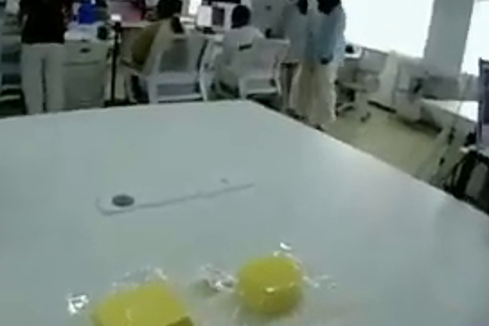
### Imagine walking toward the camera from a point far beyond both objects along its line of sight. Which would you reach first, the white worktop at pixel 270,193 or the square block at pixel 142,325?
the white worktop

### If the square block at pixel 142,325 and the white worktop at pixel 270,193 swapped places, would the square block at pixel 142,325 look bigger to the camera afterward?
no

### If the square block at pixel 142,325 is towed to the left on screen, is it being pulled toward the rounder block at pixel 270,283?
no

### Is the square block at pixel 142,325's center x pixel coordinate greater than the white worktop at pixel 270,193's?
no

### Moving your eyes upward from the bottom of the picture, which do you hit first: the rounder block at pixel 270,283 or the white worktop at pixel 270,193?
the rounder block

